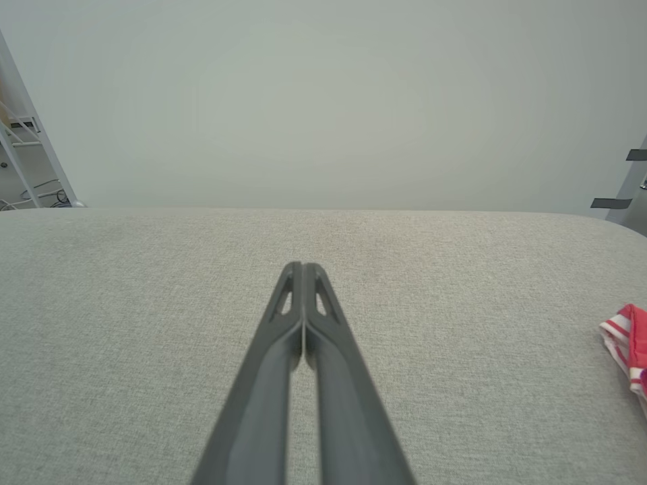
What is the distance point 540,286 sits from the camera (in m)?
0.327

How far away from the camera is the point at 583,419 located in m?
0.222

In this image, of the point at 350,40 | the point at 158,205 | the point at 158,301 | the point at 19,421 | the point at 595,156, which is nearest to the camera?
the point at 19,421

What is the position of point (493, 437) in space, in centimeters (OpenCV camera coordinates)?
(10.6, 12.2, 21.3)

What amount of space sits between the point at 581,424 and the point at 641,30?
1.913 ft

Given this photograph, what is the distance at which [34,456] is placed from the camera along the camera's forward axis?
19.3 cm

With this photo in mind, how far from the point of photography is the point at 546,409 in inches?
8.98

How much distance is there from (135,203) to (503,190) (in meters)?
0.813

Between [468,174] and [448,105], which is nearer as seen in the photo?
[448,105]

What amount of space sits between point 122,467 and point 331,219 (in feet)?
1.085

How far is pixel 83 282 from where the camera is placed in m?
0.327

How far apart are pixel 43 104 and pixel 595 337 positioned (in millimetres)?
987

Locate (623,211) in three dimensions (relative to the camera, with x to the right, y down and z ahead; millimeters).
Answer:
(560, -58, 653)

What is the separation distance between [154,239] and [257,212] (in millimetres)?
143

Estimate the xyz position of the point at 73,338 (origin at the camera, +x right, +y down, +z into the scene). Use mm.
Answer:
(-218, 84, 265)

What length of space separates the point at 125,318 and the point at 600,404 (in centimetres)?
37.2

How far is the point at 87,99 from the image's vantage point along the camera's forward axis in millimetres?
634

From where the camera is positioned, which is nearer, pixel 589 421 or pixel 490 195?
pixel 589 421

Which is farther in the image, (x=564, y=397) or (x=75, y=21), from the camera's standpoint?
(x=75, y=21)

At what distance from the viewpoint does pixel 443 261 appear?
14.12 inches

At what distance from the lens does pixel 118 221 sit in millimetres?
450

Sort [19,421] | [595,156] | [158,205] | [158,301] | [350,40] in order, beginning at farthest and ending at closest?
[158,205] → [595,156] → [350,40] → [158,301] → [19,421]

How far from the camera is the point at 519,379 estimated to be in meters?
0.246
